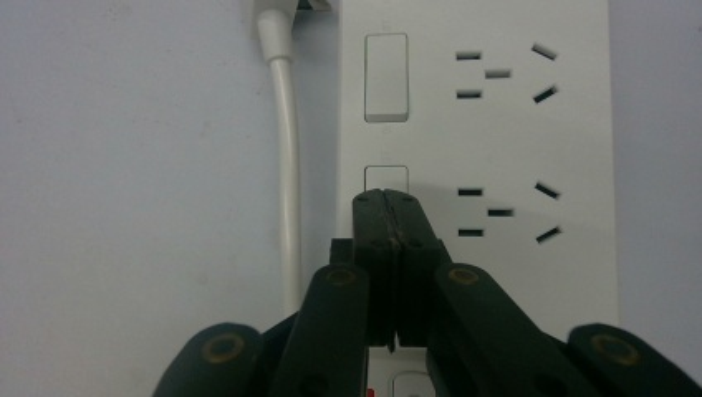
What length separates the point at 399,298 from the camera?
7.5 centimetres

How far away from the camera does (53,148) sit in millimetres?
158

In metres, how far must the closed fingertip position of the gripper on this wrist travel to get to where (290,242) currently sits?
0.03

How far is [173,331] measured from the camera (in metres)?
0.15

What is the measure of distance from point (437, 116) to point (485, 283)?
2.50 inches

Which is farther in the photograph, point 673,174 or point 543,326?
point 673,174

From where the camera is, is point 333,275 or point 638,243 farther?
point 638,243

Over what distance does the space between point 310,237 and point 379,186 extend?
0.04 meters

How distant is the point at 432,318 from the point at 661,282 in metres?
0.11

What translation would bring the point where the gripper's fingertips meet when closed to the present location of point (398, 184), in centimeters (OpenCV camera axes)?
(0.6, -1.1, 0.3)

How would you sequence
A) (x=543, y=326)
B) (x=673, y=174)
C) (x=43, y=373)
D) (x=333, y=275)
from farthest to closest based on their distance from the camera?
(x=43, y=373) > (x=673, y=174) > (x=543, y=326) > (x=333, y=275)

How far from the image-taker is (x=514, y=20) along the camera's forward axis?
0.374ft

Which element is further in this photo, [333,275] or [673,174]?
[673,174]

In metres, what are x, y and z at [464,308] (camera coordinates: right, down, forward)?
(0.019, 0.019, 0.061)

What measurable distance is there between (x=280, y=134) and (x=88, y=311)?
4.55 inches

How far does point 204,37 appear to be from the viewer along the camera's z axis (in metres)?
0.15

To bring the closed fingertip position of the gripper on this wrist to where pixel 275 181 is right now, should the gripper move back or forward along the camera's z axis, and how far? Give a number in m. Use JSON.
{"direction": "forward", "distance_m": 0.034}

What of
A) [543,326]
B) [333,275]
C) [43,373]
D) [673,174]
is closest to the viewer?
[333,275]

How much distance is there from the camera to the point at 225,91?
151 millimetres

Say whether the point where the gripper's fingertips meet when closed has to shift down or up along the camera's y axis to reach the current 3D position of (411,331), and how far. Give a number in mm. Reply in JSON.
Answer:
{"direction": "down", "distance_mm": 21}

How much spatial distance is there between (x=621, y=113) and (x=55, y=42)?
23.8 cm

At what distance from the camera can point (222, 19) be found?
15.3 centimetres

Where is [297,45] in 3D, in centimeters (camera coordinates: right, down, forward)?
(-2.2, -6.3, 14.8)

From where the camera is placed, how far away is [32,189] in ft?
0.52

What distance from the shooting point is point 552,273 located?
109mm

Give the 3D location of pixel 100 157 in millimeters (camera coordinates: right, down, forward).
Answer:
(-109, -17, 156)

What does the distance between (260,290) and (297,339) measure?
0.10 m
